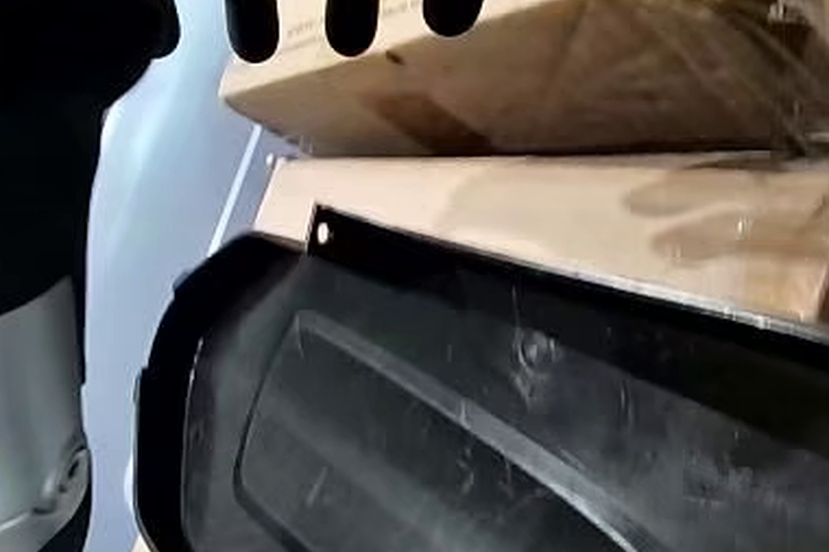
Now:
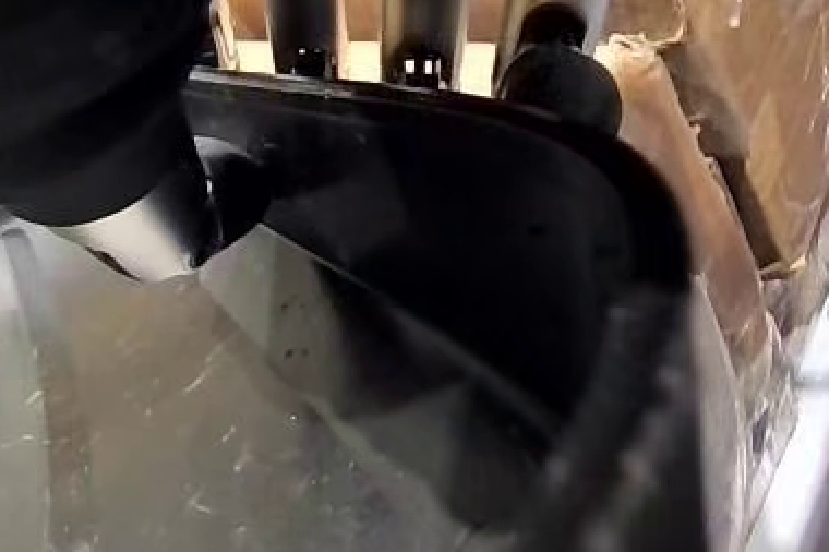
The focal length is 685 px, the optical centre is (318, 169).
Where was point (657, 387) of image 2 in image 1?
on the gripper
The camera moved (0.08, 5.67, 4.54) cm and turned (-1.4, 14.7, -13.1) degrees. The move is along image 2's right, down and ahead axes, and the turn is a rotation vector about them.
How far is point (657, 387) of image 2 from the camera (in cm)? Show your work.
Match in image 1: it moves with the camera, so can't triangulate
Depth: about 6.0 cm
